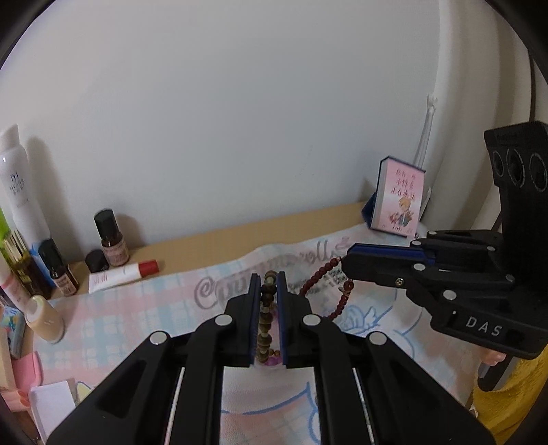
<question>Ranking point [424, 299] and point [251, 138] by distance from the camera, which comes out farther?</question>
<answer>Point [251, 138] is deeper.</answer>
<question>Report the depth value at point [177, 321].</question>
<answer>Estimated at 204 mm.</answer>
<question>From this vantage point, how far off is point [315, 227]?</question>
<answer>The camera is 397 mm from point [315, 227].</answer>
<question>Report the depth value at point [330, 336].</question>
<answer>Point [330, 336] sits about 69 mm away.</answer>
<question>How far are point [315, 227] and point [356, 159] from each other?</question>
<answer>Looks like 203 mm.</answer>
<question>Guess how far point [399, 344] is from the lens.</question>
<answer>Roughly 207 mm from the viewpoint.</answer>
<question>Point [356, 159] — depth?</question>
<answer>Estimated at 446 mm.</answer>
